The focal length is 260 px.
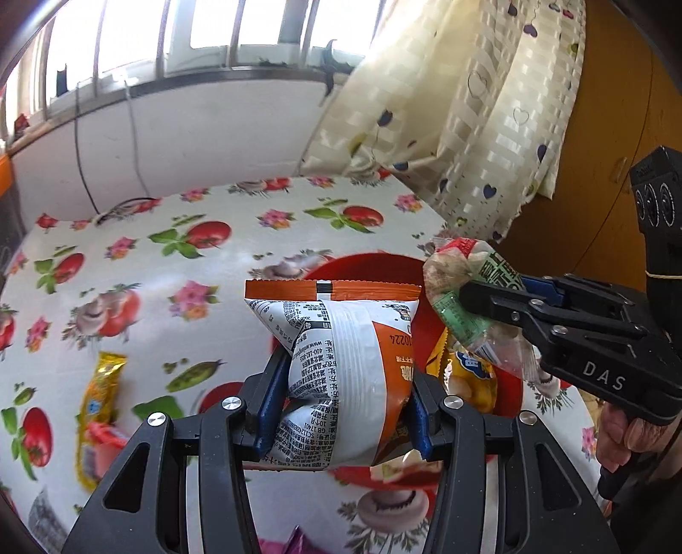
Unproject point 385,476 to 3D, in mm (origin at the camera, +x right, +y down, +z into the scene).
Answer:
(29, 119, 131)

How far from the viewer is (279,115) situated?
0.427m

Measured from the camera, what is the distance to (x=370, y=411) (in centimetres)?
7.4

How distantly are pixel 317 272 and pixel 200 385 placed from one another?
14.3cm

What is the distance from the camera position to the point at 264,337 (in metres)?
0.235

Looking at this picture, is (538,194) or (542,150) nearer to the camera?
(542,150)

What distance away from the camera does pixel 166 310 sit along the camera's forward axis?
230 mm

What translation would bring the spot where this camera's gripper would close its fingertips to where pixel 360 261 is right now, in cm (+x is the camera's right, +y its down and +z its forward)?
(2.1, -5.9, 12.7)

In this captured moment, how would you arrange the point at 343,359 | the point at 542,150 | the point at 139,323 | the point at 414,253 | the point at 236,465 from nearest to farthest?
1. the point at 236,465
2. the point at 343,359
3. the point at 139,323
4. the point at 414,253
5. the point at 542,150

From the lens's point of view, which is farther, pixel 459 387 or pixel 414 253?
pixel 414 253

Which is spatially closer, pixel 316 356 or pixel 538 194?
pixel 316 356

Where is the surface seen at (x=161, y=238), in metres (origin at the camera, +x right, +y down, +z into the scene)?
(-0.251, -0.068, 0.305)

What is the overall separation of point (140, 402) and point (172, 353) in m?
0.058

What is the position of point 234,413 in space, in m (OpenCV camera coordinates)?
(-0.033, 0.040, 0.071)

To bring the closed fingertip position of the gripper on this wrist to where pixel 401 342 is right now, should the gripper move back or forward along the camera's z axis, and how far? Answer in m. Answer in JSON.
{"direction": "back", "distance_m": 0.040}

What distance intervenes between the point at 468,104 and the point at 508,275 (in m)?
0.406

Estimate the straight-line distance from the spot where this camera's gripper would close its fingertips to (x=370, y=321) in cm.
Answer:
4.4

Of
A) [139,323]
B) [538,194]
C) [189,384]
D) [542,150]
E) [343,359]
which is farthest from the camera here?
[538,194]

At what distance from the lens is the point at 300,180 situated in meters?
0.480

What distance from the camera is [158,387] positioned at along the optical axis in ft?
0.574

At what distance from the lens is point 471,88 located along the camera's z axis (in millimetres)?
318

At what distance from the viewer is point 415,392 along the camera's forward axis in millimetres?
84

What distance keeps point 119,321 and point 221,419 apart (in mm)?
241

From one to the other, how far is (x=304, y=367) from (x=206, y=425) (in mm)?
37

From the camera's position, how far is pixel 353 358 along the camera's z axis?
8.1 centimetres

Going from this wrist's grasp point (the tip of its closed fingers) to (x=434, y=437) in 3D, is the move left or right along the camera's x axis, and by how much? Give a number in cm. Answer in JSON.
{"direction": "right", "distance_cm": 3.0}

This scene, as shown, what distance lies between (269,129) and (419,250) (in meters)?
0.370
